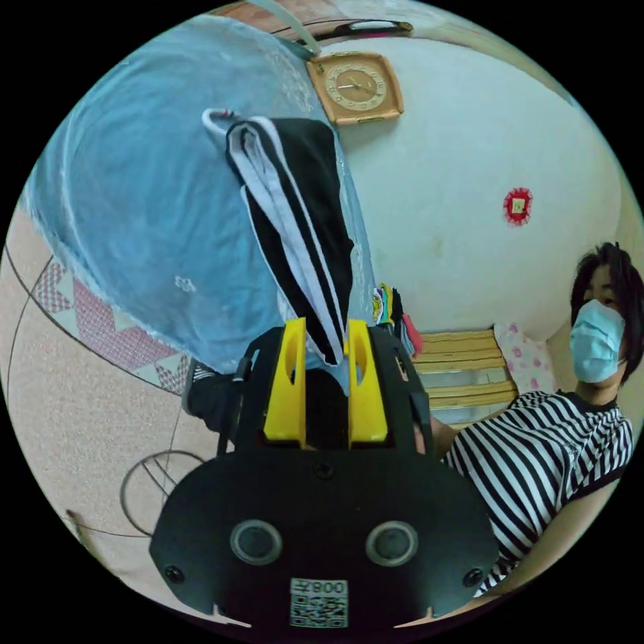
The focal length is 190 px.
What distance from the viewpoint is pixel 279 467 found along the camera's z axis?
0.047m

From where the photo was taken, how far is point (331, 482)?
0.145 feet

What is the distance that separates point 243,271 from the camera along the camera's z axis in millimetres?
195

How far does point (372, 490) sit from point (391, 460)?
1.1cm

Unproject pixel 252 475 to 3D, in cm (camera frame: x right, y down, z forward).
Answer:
(-2.2, 4.4, 4.4)

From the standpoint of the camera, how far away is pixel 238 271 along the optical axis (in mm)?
192

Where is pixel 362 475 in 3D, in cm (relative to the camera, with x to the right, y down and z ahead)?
(1.1, 4.3, 4.6)

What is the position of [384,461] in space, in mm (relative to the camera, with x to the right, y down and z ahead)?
(18, 41, 49)

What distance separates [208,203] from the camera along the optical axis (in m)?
0.132

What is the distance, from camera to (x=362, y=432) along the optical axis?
0.208 ft

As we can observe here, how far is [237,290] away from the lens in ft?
0.689

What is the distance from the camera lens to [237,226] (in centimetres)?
16.2

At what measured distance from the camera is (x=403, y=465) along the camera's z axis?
0.047 metres
